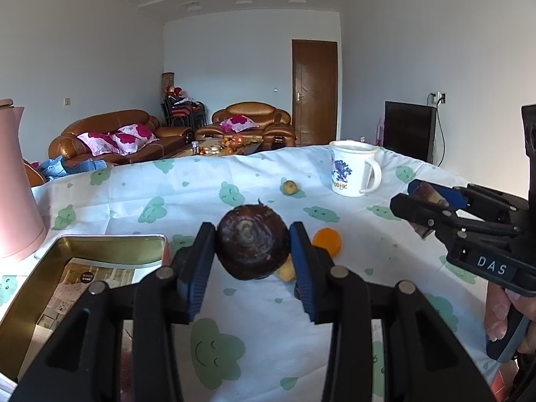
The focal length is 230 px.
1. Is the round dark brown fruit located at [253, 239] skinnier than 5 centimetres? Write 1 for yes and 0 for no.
1
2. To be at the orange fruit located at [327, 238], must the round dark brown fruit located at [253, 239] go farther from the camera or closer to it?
farther
